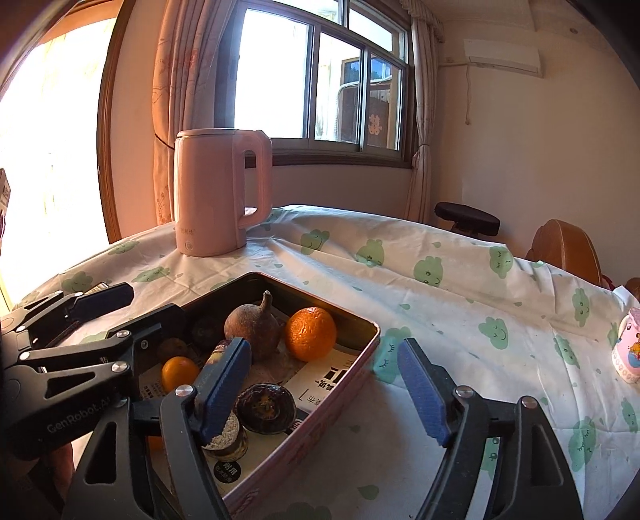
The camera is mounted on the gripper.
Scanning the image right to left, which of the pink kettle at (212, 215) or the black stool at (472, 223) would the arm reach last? The pink kettle.
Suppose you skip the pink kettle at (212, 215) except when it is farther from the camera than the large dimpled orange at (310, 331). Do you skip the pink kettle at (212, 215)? No.
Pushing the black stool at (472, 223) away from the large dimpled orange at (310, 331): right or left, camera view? Right.
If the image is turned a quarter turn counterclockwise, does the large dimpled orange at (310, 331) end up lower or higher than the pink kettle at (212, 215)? Higher.
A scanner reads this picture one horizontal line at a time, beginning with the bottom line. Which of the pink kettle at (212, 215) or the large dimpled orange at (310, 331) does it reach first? The large dimpled orange.
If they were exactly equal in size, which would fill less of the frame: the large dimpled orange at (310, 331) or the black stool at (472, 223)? The black stool.
